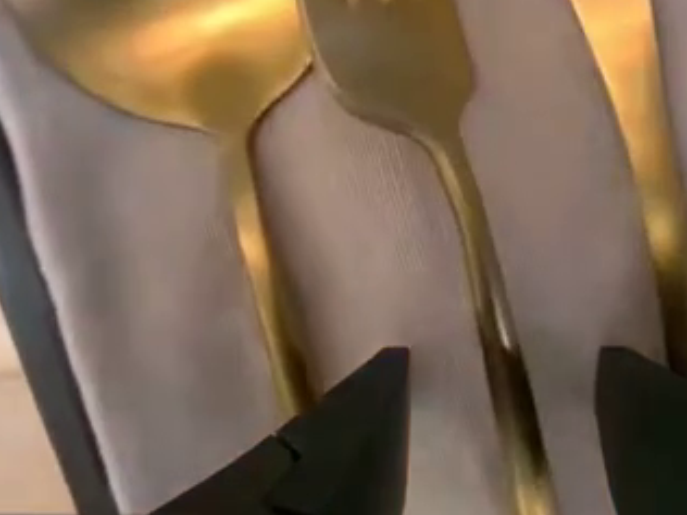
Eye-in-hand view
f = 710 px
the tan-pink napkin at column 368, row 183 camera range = 11.1 centimetres
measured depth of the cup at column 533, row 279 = not in view
